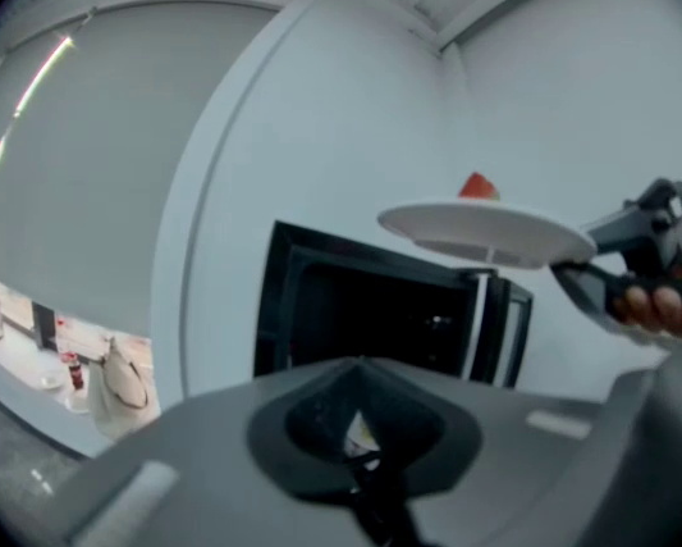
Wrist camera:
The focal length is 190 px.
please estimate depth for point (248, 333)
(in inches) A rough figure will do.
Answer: 20
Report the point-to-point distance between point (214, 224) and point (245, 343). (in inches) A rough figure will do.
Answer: 14
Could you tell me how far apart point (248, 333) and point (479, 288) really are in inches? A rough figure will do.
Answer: 23
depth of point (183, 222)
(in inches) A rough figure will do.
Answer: 17
